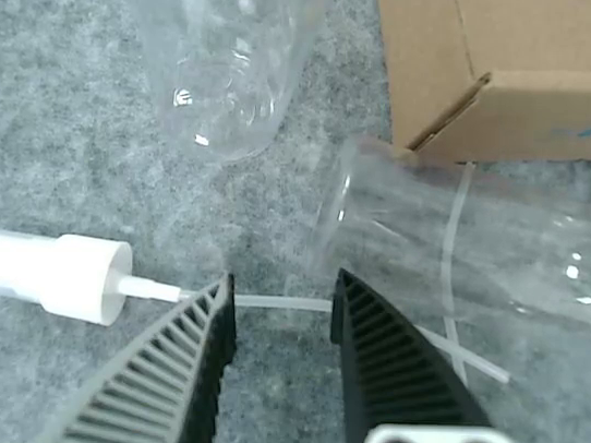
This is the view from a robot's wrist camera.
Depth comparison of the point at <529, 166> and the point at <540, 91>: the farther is the point at <529, 166>.
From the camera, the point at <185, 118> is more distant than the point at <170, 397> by 9 cm.
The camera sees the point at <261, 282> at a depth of 17 cm.
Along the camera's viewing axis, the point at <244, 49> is 19 cm out.
